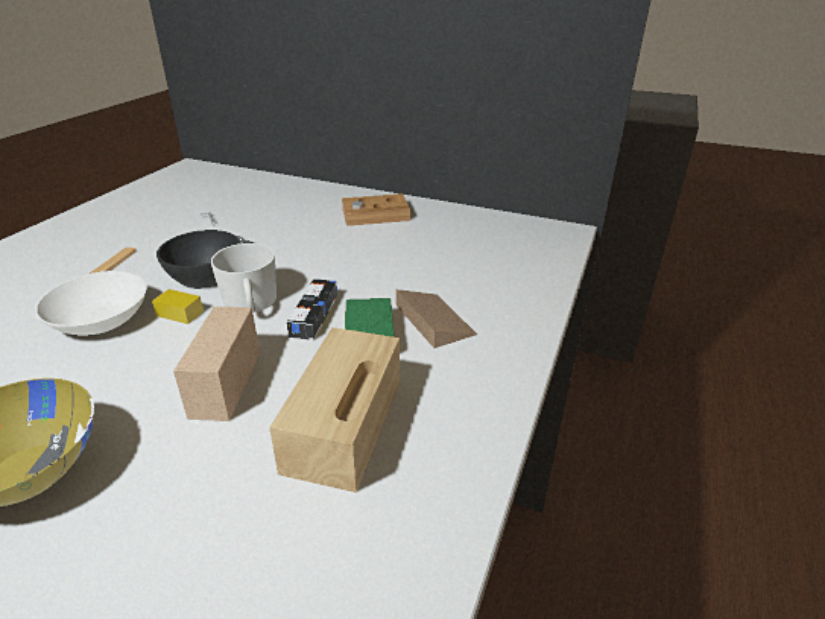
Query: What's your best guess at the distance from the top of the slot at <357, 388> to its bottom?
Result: 19 millimetres.
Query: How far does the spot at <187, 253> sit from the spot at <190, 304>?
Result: 174 millimetres.
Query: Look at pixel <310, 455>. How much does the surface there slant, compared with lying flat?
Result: 90°.
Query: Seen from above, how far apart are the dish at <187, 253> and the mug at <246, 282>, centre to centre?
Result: 117 millimetres.
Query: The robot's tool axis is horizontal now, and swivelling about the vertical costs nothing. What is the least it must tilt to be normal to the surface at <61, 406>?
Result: 35°.
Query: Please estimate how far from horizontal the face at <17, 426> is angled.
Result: 49°.
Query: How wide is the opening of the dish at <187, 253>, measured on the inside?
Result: 122 millimetres.
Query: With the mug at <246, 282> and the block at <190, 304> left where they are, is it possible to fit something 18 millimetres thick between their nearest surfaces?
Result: Yes.
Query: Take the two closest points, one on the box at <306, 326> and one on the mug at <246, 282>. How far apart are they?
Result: 51 millimetres.
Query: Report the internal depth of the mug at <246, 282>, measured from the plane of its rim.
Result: 72 millimetres.
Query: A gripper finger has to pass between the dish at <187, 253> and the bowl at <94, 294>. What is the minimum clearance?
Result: 36 millimetres.
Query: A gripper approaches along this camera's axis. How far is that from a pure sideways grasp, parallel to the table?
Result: 34°.
